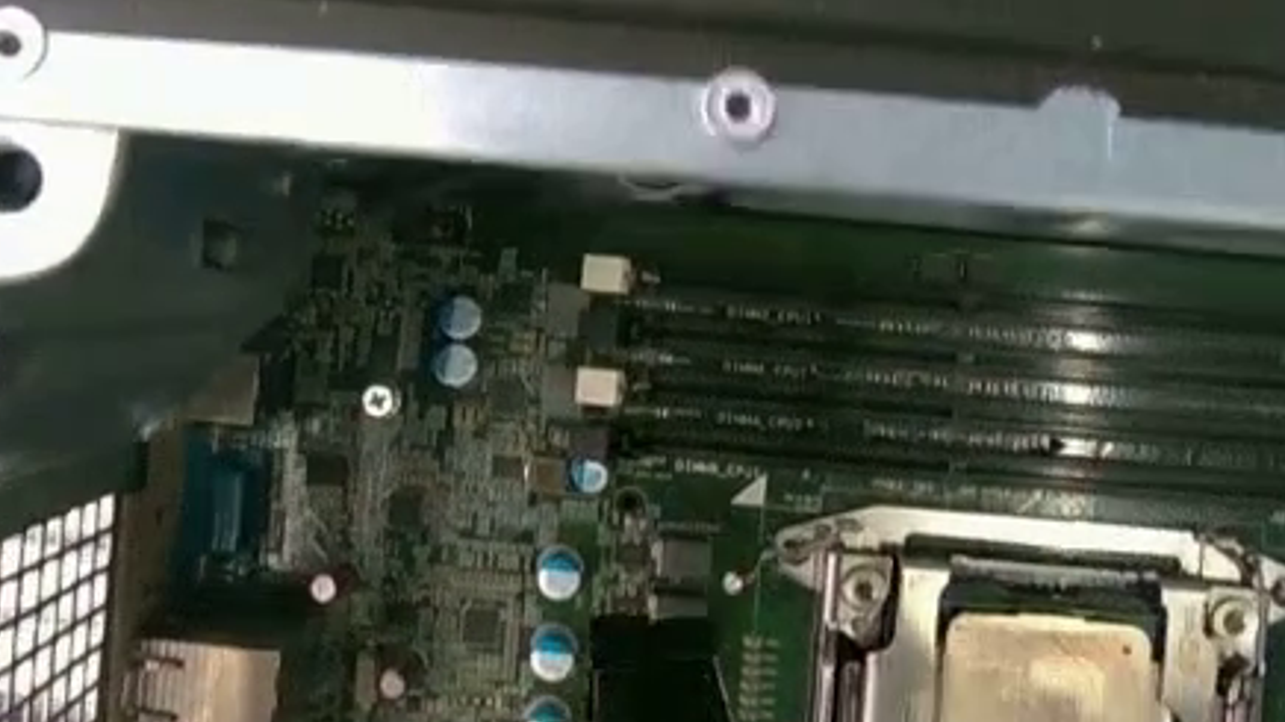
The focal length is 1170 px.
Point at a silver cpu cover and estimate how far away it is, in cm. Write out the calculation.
Position in the image: (1091, 649)
Edges: (819, 624), (1259, 693)
Span in pixels = sqrt((1259 - 819)^2 + (693 - 624)^2) = 445 px
Real span: about 8.3 cm
Depth = focal length * real span / span in pixels = 1170 * 8.3 / 445 = 21.8 cm
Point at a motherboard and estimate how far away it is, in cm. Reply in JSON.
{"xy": [1150, 523], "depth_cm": 22.1}
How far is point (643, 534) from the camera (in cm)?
22.3
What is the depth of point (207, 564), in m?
0.217
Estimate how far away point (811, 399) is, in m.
0.223
